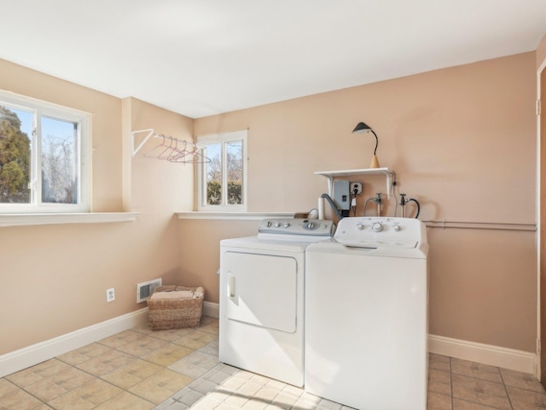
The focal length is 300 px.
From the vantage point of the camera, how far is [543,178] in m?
1.84

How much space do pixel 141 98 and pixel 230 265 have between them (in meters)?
1.94

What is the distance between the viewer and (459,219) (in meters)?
2.19

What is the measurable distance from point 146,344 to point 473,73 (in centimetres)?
337

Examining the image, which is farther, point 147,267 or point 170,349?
point 147,267

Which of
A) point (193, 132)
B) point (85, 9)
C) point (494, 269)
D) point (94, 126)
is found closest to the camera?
point (85, 9)

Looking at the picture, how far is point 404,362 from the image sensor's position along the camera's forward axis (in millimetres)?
1561

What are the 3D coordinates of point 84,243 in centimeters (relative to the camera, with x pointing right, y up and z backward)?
(-159, -32, -257)

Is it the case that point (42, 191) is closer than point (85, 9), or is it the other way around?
point (85, 9)

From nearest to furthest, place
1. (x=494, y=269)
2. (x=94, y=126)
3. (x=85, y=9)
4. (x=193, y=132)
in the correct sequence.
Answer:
(x=85, y=9), (x=494, y=269), (x=94, y=126), (x=193, y=132)

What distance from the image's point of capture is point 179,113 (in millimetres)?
3428

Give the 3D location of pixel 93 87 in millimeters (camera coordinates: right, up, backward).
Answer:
(-1590, 1040, -2688)

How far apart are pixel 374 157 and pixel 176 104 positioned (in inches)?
82.1

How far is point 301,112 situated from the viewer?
9.41ft

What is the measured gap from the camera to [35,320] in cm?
226

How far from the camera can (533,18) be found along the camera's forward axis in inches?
64.6

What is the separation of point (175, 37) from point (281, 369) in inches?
88.6

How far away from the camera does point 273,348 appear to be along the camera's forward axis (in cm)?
198

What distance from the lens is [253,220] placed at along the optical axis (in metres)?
3.02

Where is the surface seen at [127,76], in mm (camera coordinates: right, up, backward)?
(-1186, 1049, -2459)

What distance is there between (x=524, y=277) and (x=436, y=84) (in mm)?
1555

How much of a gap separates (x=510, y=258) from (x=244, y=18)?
7.80 feet

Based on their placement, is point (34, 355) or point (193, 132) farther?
point (193, 132)
